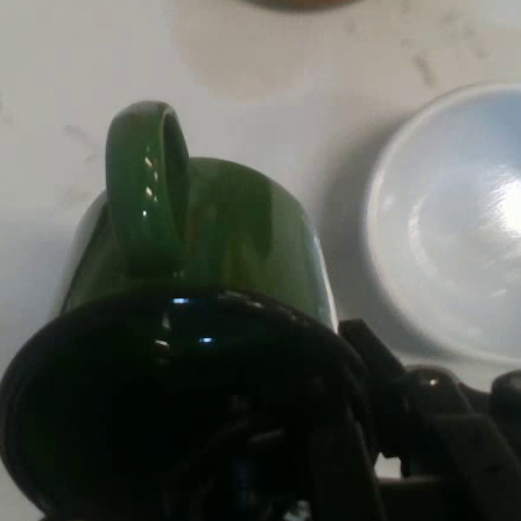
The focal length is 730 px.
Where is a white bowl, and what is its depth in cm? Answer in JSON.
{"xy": [479, 223], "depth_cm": 42.5}
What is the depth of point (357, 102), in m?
0.440
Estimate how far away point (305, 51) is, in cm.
44.5
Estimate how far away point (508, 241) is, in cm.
42.3
